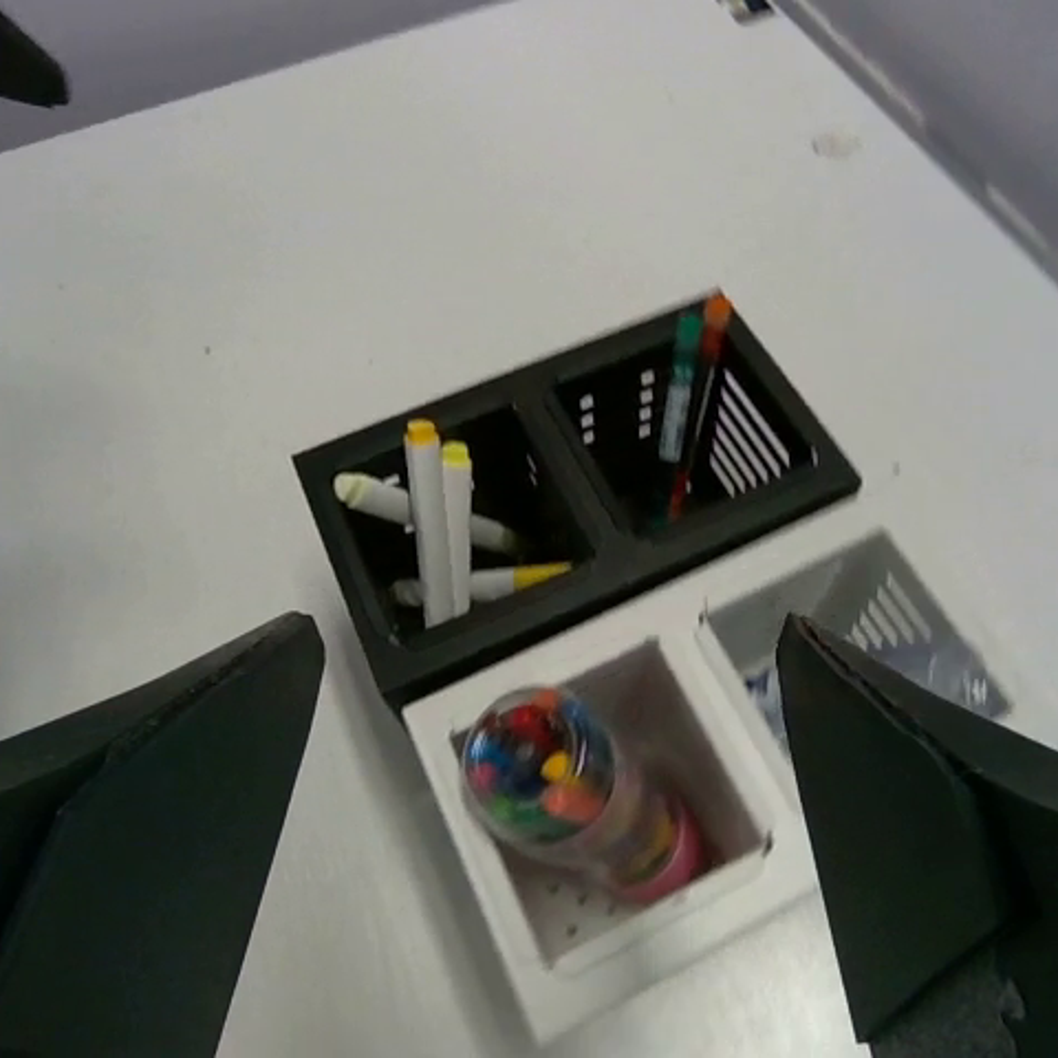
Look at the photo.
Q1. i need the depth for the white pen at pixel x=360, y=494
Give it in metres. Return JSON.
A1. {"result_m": 0.321}

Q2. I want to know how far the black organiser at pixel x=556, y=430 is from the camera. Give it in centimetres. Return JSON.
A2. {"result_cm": 33.0}

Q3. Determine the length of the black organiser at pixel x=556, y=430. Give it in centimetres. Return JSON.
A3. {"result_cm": 18.5}

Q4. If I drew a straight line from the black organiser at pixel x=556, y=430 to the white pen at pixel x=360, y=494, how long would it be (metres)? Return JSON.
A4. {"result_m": 0.077}

